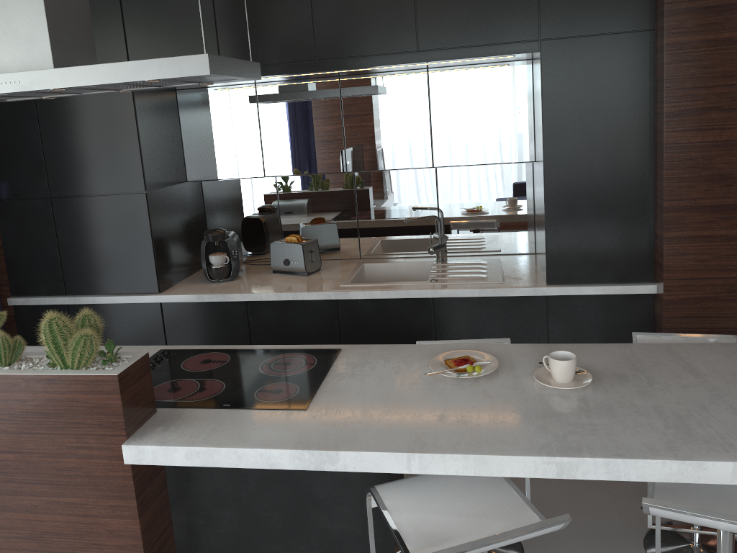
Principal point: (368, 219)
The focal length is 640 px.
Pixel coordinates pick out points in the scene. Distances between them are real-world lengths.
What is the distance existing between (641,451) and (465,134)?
2.17 m

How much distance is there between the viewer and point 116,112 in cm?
333

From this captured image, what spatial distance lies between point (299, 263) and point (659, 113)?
199 centimetres

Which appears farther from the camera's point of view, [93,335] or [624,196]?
[624,196]

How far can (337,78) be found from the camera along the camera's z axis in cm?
358

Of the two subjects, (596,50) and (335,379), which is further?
(596,50)

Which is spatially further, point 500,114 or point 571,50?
point 500,114

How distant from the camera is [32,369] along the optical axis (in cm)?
193

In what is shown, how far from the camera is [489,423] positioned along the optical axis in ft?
5.96

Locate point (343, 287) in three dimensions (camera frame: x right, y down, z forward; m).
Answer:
(-0.13, 0.36, 3.33)

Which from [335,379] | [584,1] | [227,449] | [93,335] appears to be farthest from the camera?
[584,1]

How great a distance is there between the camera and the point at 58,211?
11.5 ft

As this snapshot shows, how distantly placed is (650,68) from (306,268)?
2021mm

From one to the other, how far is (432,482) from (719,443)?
0.75 metres

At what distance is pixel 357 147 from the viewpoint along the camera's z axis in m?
3.62

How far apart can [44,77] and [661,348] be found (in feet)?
7.35

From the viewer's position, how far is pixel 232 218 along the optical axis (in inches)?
159

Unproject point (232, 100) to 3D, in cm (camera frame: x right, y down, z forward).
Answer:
(-79, -70, 371)

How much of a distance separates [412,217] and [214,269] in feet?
3.92

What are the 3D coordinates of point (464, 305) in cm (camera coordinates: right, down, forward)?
(48, 43, 319)

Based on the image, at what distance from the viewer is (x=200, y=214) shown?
401 cm

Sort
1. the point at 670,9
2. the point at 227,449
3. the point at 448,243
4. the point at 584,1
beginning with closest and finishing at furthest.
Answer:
1. the point at 227,449
2. the point at 670,9
3. the point at 584,1
4. the point at 448,243

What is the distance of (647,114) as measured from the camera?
113 inches
